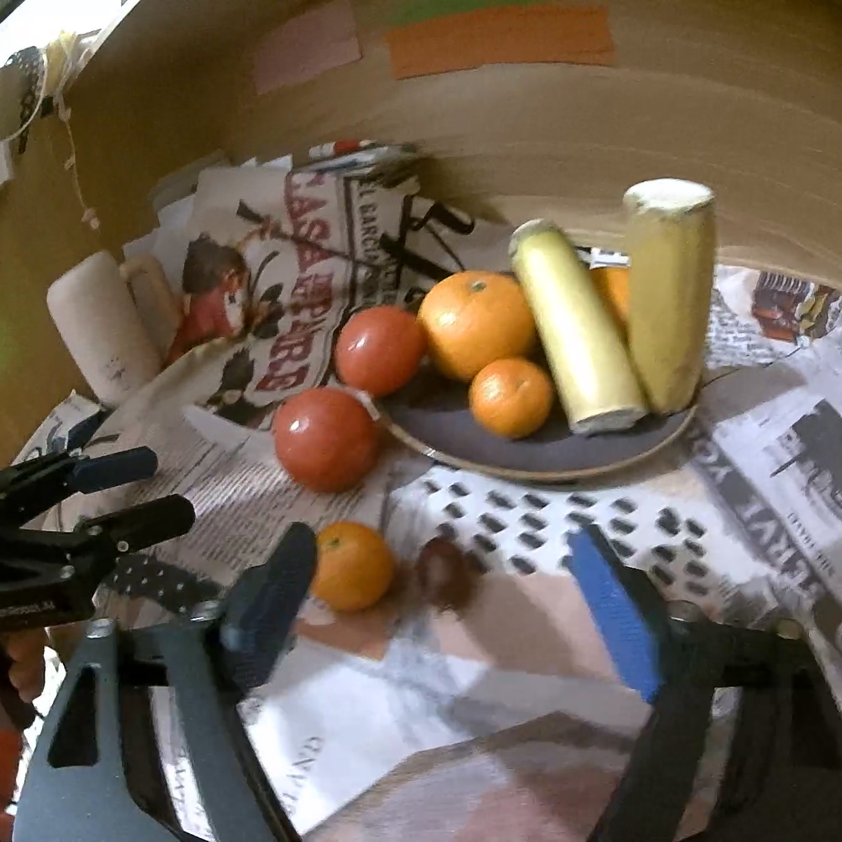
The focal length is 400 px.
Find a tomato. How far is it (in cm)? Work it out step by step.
Location: (380, 350)
Edge pixels: (359, 390), (401, 307)
Apparent size = √((401 − 359)² + (390 − 307)²) = 93 px
Physical size ≈ 4.6 cm
Depth = focal length × physical size ÷ apparent size = 400 × 4.6 ÷ 93 = 19.8 cm
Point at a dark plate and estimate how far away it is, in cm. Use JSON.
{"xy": [519, 447], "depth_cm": 18.1}
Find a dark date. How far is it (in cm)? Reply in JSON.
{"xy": [445, 574], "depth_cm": 13.4}
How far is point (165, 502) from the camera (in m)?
0.138
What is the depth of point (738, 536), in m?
0.136
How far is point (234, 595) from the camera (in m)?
0.073
